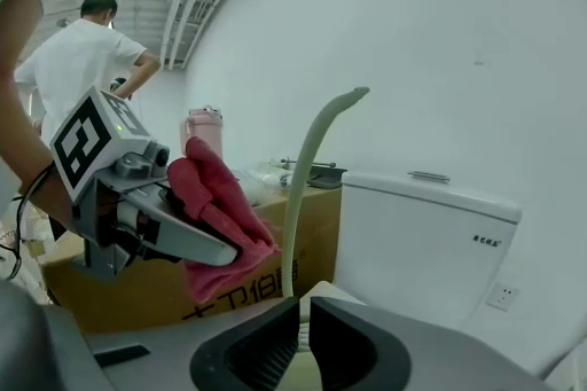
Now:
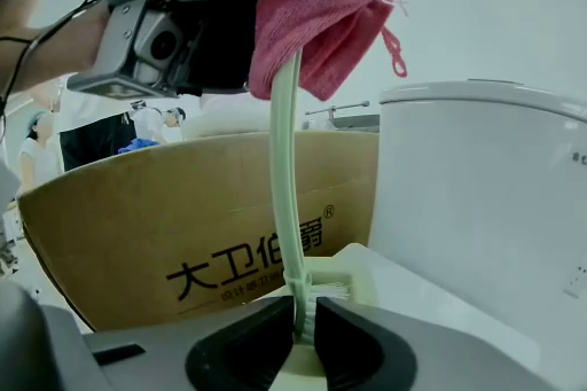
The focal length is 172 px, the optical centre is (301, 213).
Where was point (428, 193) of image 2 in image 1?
[372, 251]
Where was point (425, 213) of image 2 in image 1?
[371, 264]
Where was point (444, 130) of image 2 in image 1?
[384, 213]
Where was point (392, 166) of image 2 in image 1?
[349, 230]
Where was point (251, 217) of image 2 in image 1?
hidden
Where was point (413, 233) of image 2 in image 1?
[363, 275]
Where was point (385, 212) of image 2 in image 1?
[344, 260]
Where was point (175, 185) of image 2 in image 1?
hidden
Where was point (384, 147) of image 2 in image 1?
[344, 216]
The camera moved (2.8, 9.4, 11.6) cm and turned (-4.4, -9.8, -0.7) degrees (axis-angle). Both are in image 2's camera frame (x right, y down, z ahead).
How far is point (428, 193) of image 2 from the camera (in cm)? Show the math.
In image 1: (372, 251)
Lens distortion: too large to triangulate
Estimated depth ≈ 23.1 cm
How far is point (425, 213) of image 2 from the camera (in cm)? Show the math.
In image 1: (371, 264)
Lens distortion: too large to triangulate
Estimated depth ≈ 24.0 cm
